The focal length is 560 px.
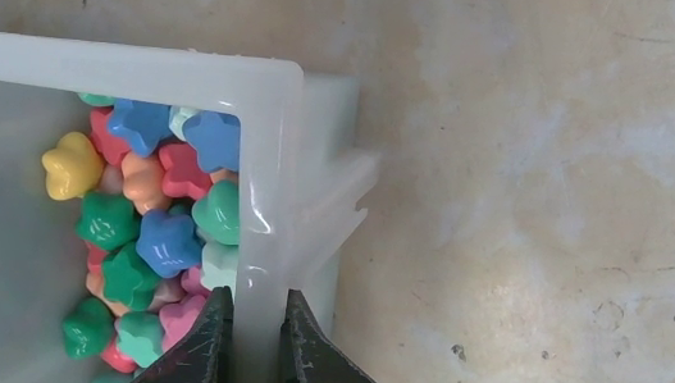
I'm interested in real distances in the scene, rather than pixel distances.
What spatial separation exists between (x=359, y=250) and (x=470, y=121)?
5.5cm

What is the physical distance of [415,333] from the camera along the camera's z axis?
7.40 inches

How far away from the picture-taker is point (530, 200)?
0.543ft

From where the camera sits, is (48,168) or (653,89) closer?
(653,89)

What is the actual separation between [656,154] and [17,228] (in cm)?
19.0

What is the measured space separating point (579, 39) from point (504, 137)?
3.1 cm

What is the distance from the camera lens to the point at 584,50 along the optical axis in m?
0.15

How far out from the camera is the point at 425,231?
0.584 feet

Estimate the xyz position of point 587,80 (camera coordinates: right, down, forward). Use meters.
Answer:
(0.064, -0.029, 0.154)

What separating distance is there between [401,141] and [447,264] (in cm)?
4.1

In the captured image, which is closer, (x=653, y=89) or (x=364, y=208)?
(x=653, y=89)

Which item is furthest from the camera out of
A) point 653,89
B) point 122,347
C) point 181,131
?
point 122,347

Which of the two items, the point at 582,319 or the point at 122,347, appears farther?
the point at 122,347

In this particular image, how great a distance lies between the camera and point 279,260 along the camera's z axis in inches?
4.22

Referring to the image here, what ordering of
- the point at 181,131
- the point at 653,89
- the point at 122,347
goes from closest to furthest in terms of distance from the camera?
the point at 653,89, the point at 181,131, the point at 122,347

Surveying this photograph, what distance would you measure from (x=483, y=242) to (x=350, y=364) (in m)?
0.09

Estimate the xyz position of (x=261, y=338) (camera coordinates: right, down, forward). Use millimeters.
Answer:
(-16, 30, 111)

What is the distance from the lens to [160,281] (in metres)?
0.19

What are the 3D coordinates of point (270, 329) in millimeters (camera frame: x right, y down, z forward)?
(-14, 28, 112)

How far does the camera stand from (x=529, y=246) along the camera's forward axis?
169 millimetres

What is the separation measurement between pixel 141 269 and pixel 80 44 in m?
0.10

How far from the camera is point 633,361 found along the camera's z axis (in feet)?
0.55

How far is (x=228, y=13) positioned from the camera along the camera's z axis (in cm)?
18.1
